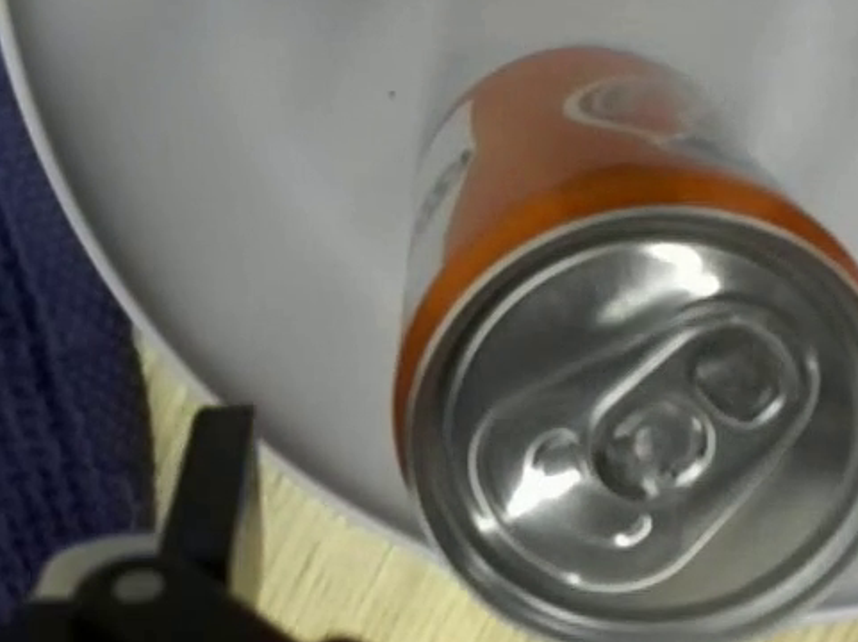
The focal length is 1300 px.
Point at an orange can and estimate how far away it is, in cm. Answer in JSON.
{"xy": [650, 378], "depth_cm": 14.0}
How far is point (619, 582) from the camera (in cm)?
14.7
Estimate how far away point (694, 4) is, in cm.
22.8
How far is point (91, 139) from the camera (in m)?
0.23
